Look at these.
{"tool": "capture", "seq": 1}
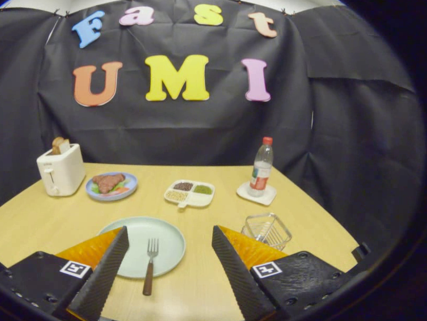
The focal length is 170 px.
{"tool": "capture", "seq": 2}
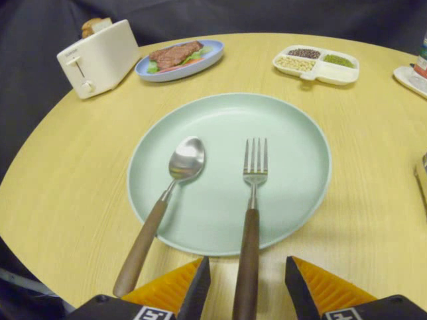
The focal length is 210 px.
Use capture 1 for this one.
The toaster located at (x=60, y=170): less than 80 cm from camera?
yep
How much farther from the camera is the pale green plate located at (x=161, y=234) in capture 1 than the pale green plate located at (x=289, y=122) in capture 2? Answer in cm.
11.7 cm
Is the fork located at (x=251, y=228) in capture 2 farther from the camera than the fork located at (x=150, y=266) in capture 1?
nope
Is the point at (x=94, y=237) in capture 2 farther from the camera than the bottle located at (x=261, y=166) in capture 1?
nope
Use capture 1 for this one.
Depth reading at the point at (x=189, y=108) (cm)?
about 91.5 cm
